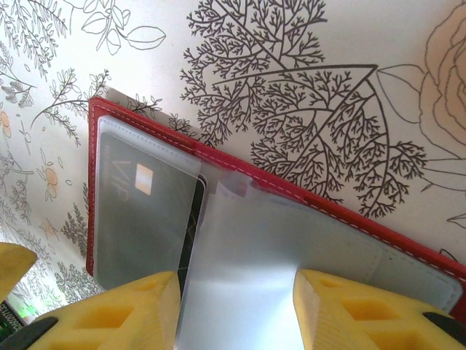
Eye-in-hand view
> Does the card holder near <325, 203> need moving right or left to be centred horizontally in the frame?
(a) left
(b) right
a
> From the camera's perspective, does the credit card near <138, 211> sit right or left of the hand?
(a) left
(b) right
a
